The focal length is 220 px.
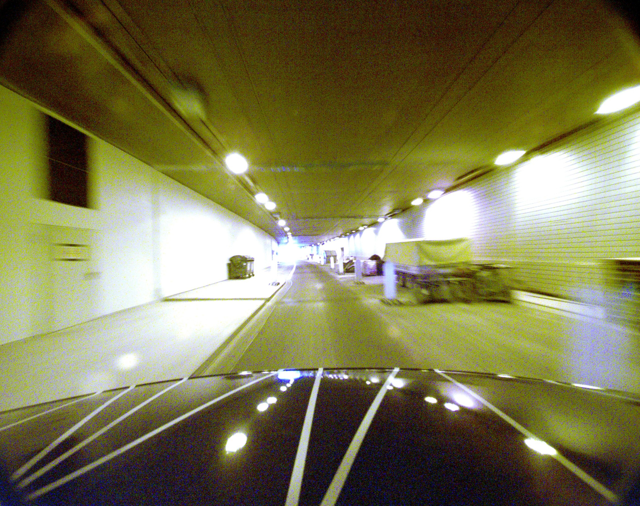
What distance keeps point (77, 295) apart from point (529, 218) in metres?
11.9

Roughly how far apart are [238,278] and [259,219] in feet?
16.9

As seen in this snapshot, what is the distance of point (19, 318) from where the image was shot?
12.7ft

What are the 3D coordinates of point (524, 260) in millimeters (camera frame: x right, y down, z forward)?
(6426, 166, 7115)

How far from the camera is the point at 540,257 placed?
660 cm

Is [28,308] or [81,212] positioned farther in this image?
[81,212]

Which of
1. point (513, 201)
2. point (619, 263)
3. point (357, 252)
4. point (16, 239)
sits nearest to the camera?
point (16, 239)

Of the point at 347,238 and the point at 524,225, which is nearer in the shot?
the point at 524,225

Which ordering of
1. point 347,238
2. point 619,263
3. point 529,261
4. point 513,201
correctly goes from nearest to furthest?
point 619,263
point 529,261
point 513,201
point 347,238

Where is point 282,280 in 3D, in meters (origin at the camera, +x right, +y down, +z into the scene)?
(-2.45, 1.53, 14.14)

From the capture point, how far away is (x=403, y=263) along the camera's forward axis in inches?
348

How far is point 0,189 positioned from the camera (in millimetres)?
3630

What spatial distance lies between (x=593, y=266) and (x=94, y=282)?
462 inches

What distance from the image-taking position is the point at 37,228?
4129 millimetres

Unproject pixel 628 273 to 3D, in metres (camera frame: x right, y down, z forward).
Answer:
(5.71, 0.33, 4.18)

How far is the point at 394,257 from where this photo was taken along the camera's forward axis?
972 centimetres

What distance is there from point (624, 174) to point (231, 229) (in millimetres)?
15419

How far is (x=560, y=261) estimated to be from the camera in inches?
238

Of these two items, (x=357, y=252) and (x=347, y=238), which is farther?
(x=347, y=238)

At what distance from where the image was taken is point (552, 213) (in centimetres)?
623

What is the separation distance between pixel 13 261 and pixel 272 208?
30.4 feet

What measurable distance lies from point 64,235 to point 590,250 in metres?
11.7

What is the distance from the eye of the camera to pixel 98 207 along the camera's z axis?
5295 millimetres
